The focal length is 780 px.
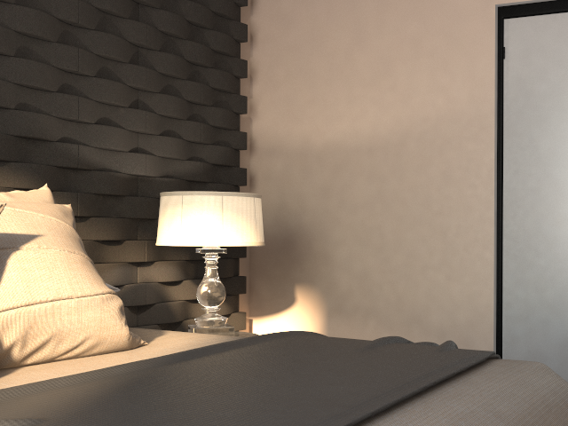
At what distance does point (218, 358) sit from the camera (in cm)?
184

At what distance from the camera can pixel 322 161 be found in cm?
436

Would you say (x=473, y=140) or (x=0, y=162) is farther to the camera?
(x=473, y=140)

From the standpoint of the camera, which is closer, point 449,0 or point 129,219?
point 129,219

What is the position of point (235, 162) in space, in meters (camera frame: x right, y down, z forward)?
(-0.26, -0.27, 4.40)

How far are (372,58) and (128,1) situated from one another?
1.27 m

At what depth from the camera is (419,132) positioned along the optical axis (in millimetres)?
4046

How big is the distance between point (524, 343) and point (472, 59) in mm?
1464

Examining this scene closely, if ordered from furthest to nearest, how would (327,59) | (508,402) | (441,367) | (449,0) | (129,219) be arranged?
(327,59) > (449,0) > (129,219) > (441,367) > (508,402)

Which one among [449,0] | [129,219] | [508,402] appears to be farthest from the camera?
[449,0]

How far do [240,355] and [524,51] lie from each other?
259 cm

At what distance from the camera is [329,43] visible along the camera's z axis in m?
4.35

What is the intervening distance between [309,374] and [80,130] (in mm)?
2147

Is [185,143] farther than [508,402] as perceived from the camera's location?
Yes

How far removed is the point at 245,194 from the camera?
340 cm

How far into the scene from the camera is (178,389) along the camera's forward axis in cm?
151

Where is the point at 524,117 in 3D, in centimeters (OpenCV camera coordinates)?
(120, -48, 379)

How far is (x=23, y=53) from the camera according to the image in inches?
128

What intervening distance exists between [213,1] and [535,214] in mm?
2002

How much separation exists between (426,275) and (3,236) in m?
2.48

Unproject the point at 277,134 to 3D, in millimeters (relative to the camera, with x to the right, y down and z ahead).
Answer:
(-31, -446, 4529)

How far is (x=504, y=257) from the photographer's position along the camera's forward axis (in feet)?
12.6

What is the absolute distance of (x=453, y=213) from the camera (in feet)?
12.9
